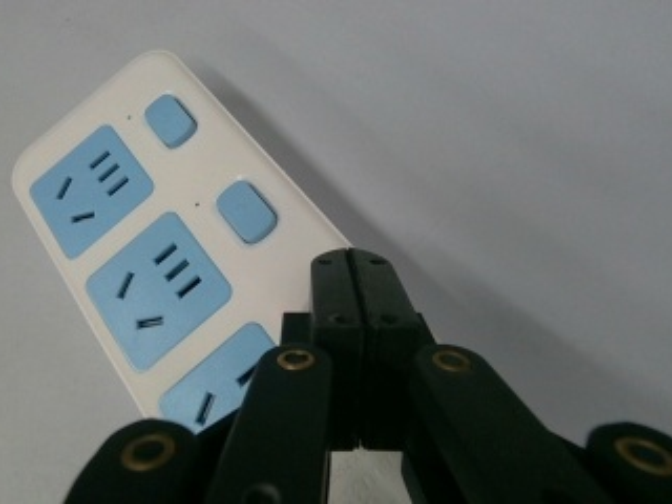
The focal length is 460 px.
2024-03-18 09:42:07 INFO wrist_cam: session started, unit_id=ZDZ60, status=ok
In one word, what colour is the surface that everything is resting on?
Grey
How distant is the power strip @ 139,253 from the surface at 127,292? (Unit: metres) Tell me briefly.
The power strip @ 139,253 lies at a distance from the surface at 127,292 of about 0.012 meters.
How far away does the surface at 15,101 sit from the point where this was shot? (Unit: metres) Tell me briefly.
Relative to the camera, the surface at 15,101 sits at a depth of 0.189 meters.
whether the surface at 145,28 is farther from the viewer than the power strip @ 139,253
yep
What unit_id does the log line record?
The log line records the unit_id as ZDZ60.
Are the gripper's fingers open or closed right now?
Closed, fingers together
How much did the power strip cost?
Can't tell from the photo
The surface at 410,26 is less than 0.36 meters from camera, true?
yep
